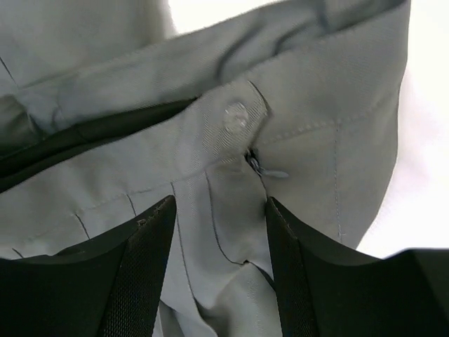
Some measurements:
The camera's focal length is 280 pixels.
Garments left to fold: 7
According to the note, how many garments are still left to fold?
There are 7 garments left to fold.
How far does the hand have to reach forward to get level with the single button at pixel (235, 115), in meters?
0.032 m
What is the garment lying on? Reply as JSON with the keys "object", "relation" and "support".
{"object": "grey garment", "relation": "on", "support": "white surface"}
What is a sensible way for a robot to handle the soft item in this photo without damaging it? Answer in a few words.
Pinch the fabric gently, avoid yanking
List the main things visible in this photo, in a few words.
Grey trousers, black gripper fingers, white surface
